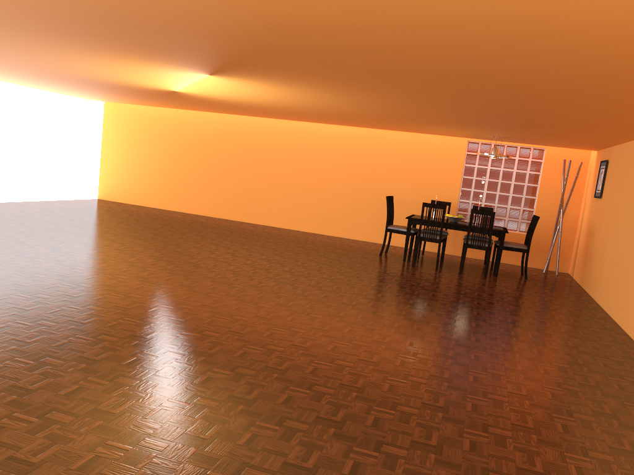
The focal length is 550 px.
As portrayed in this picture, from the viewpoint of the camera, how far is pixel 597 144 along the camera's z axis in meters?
6.31

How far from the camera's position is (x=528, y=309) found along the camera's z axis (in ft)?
16.9

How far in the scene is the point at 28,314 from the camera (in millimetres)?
3306

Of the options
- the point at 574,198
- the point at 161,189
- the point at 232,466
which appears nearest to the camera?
the point at 232,466

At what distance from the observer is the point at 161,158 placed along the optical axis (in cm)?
955

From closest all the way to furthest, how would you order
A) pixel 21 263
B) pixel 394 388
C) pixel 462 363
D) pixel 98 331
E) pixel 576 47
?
pixel 576 47, pixel 394 388, pixel 98 331, pixel 462 363, pixel 21 263

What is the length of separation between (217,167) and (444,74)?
6.50 meters

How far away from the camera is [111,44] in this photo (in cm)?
360

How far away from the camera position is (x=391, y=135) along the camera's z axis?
8375mm

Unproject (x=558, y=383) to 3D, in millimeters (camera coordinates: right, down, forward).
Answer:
(1421, 860, 3227)

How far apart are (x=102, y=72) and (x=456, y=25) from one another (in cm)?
401

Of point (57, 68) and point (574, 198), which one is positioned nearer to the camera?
point (57, 68)

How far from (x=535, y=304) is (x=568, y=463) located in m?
3.32

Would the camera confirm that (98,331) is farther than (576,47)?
Yes

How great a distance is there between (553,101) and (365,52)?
5.24ft

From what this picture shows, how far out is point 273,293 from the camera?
4.56 meters

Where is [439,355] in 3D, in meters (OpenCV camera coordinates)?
(0.78, 0.75, 3.48)

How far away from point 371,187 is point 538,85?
534 centimetres

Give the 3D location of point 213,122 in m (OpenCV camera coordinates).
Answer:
(-1.74, -1.93, 9.20)

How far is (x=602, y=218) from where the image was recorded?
630 cm

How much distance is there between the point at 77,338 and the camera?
3.01 m

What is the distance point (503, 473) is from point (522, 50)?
1.80m

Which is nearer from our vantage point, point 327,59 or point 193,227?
point 327,59
